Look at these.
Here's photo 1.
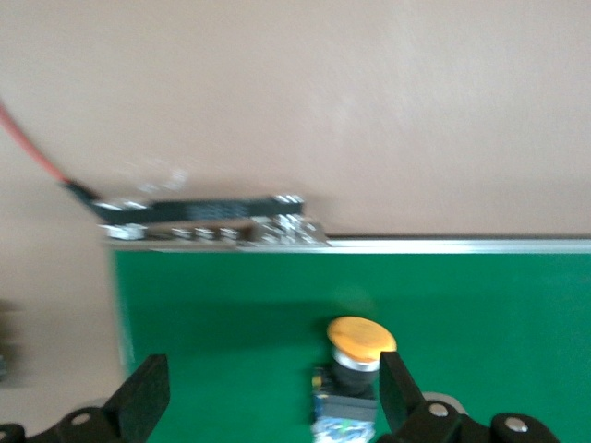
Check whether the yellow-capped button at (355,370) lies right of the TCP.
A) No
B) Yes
B)
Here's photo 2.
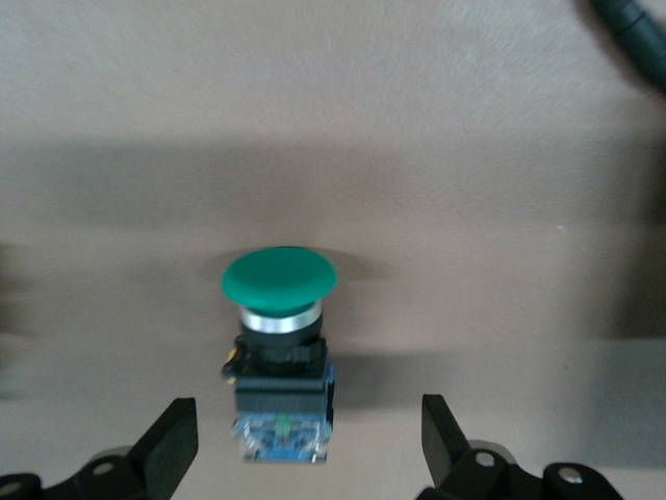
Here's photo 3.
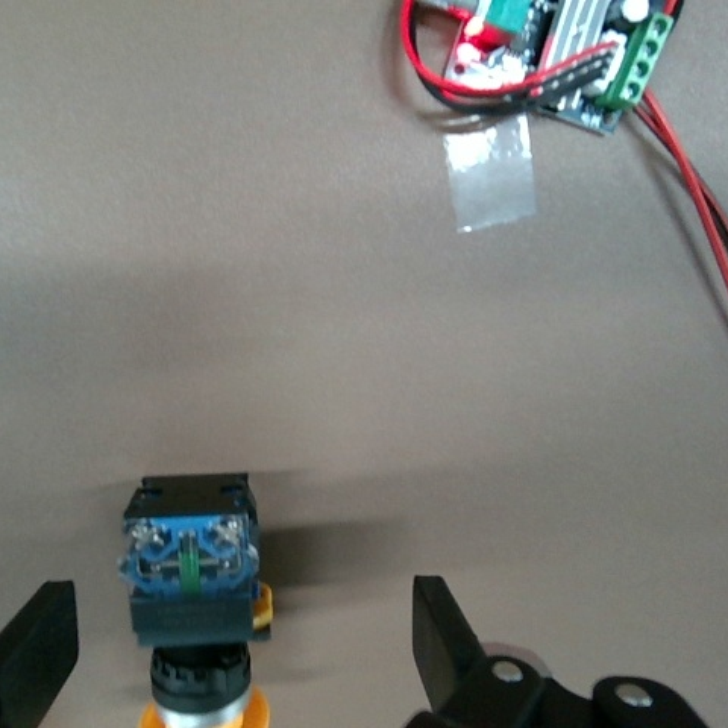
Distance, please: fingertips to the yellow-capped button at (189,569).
1.9 centimetres
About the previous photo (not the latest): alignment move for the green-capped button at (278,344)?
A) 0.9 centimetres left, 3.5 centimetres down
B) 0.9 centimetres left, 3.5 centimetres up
B)
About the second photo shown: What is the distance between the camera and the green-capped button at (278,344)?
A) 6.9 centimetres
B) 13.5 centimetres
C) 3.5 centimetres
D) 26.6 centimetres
B)
